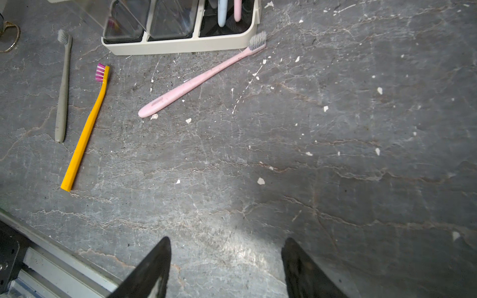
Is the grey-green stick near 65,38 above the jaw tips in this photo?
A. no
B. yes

B

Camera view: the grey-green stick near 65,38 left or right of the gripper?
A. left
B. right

A

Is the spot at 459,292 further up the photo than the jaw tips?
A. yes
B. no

B

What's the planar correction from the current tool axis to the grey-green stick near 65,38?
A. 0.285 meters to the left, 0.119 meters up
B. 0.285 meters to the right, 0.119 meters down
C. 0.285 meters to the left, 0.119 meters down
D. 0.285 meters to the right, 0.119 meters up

A

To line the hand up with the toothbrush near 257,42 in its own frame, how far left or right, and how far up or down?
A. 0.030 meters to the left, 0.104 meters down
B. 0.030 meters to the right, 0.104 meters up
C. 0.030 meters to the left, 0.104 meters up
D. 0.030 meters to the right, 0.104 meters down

B

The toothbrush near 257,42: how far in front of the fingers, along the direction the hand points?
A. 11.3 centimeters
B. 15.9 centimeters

B

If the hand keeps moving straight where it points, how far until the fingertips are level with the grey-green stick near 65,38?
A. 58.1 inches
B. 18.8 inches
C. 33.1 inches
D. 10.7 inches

D

